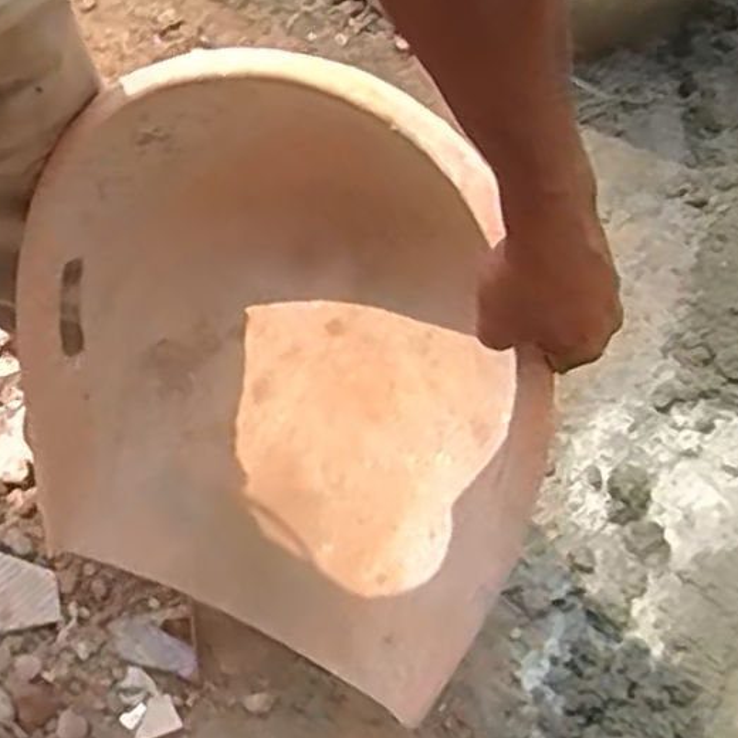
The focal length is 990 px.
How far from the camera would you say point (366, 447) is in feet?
2.484

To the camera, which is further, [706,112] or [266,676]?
[706,112]

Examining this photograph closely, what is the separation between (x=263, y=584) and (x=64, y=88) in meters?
0.401

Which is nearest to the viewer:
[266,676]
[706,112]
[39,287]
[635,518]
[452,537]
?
[452,537]

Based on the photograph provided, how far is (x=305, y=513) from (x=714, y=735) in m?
0.427

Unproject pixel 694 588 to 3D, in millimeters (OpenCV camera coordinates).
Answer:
(314, 212, 976)

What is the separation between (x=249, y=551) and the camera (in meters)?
0.797

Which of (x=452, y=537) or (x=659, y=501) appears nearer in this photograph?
(x=452, y=537)

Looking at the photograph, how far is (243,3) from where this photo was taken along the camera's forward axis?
1.276 metres

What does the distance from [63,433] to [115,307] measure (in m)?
0.115

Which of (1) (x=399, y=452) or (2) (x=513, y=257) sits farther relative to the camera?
(1) (x=399, y=452)

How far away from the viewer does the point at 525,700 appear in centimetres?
93.2

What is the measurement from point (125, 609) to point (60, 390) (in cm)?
22.2

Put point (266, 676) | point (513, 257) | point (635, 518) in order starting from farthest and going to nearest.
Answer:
point (635, 518) → point (266, 676) → point (513, 257)

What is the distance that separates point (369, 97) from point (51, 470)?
43.3 centimetres

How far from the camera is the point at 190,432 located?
2.690ft

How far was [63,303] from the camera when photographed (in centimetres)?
80.5

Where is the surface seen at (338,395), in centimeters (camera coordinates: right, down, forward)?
(-2.4, 2.0, 77.8)

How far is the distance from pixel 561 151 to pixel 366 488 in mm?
369

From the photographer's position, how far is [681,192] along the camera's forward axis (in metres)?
1.198

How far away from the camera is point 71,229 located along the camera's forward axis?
0.756m

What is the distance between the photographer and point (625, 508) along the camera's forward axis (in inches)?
39.73

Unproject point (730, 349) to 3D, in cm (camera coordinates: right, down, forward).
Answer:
(39.5, -2.1, 110.5)
